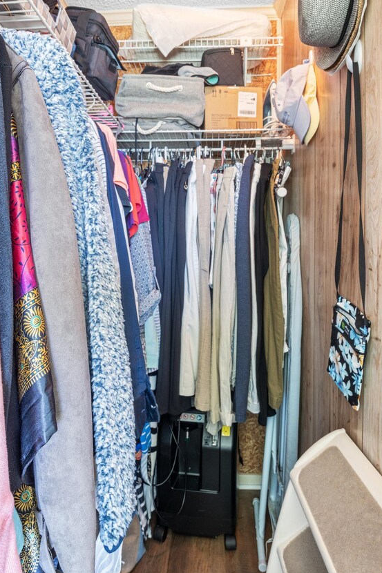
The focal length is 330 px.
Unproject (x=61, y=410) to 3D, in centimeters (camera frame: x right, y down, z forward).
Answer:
(-21, 20, 55)

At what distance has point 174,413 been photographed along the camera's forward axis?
1392 millimetres

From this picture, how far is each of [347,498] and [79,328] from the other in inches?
25.1

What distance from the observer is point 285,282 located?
1363mm

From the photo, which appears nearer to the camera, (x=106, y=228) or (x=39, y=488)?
(x=39, y=488)

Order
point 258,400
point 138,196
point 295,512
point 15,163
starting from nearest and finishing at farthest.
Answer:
point 15,163, point 295,512, point 138,196, point 258,400

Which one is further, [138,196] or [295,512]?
[138,196]

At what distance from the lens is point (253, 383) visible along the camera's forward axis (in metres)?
1.34

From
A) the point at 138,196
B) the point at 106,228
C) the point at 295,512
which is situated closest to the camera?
the point at 106,228

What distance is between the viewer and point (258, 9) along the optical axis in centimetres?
173

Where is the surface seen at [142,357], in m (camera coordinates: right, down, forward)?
(-0.13, 0.19, 0.93)

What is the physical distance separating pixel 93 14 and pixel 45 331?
134cm

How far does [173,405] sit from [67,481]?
2.82 feet

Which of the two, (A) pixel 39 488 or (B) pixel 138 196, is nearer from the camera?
(A) pixel 39 488

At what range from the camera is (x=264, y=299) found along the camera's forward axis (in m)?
1.31

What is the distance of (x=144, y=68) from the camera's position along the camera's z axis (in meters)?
1.65

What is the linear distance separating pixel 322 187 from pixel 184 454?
53.5 inches

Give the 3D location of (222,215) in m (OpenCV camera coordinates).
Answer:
(0.12, -0.28, 1.29)

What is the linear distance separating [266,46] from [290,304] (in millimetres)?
1241

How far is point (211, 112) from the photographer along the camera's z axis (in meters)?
1.47

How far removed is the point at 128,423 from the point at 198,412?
0.98 meters

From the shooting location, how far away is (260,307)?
1.32 m

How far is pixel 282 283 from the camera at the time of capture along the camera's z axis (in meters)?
1.35
